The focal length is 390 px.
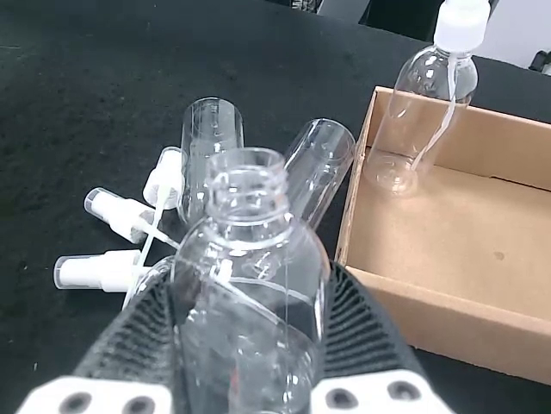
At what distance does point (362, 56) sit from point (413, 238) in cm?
22.6

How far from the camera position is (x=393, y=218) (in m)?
0.291

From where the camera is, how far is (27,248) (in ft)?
0.825

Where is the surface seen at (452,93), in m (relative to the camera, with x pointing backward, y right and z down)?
(-0.232, 0.107, -0.064)

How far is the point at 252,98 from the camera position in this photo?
36.7 cm

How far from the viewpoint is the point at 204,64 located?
392mm

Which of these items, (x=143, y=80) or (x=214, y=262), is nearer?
(x=214, y=262)

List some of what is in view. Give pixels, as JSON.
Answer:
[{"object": "upright clear bottle", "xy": [250, 285]}]

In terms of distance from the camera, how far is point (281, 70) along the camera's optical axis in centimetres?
39.5

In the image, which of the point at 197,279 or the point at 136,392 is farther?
the point at 197,279

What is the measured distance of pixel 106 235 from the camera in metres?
0.261

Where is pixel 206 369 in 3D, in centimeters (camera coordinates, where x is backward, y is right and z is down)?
(-12.5, -2.1, 5.3)

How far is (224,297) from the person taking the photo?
0.125 m

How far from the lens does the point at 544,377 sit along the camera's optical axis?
215 mm

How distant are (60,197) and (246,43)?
9.80 inches

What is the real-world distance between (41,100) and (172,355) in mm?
312

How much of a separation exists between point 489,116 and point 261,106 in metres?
0.186

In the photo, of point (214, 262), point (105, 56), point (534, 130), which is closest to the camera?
point (214, 262)
